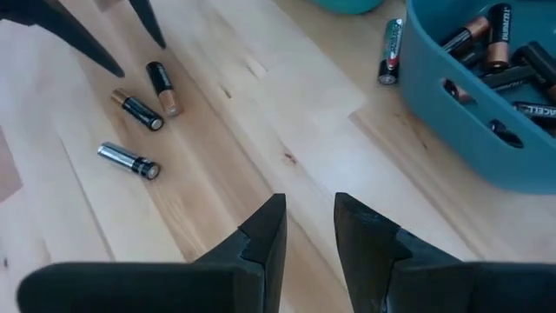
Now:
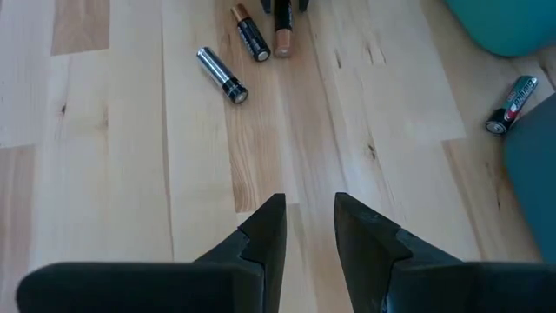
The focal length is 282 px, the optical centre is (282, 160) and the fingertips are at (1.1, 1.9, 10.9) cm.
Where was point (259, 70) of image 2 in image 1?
[160, 136]
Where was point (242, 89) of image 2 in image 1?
[150, 164]
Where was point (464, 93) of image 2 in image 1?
[349, 62]
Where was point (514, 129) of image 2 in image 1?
[401, 74]
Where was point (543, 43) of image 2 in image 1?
out of view
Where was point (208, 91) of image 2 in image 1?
[126, 179]
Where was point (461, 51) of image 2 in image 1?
[329, 25]
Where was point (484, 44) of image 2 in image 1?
[346, 11]
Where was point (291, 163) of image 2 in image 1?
[224, 206]
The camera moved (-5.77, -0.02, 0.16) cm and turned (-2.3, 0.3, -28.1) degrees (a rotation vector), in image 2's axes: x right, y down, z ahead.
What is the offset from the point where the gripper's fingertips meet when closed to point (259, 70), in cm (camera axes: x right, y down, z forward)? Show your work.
Same point in image 1: (160, 136)
Lens distortion: small
Without the rotation = (160, 136) rotated by (2.3, -0.3, 28.1) degrees = (186, 69)
Parallax in x = 186 - 259 = -73 px
Pixels from centre = 186 - 282 = -96 px
Depth = (focal length · move right - pixels from centre · move ahead) / parallax = (282 · (-5.77) - (-96) · 0.16) / (-73) = (-1627.14 - (-15.36)) / (-73) = -1611.78 / (-73) = 22.1 cm
Right of the camera = (x - centre x) · depth / focal length = (259 - 282) · 22.1 / 282 = -1.8 cm
Down from the camera = (y - centre y) · depth / focal length = (70 - 160) · 22.1 / 282 = -7.1 cm
Offset = (right, down, depth) - fingertips = (-1.8, -7.1, 22.1) - (1.1, 1.9, 10.9) = (-2.9, -9.0, 11.2) cm
Is that point where the fingertips would close? no
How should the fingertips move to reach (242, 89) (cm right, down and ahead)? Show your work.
Same point in image 1: (150, 164)
Lens distortion: small
Without the rotation = (150, 164) rotated by (2.3, -0.3, 28.1) degrees = (164, 90)
Parallax in x = 164 - 242 = -78 px
Pixels from centre = 164 - 282 = -118 px
Depth = (focal length · move right - pixels from centre · move ahead) / parallax = (282 · (-5.77) - (-118) · 0.16) / (-78) = (-1627.14 - (-18.88)) / (-78) = -1608.26 / (-78) = 20.6 cm
Right of the camera = (x - centre x) · depth / focal length = (242 - 282) · 20.6 / 282 = -2.9 cm
Down from the camera = (y - centre y) · depth / focal length = (89 - 160) · 20.6 / 282 = -5.2 cm
Offset = (right, down, depth) - fingertips = (-2.9, -5.2, 20.6) - (1.1, 1.9, 10.9) = (-4.0, -7.1, 9.7) cm
Is that point where the fingertips would close? no
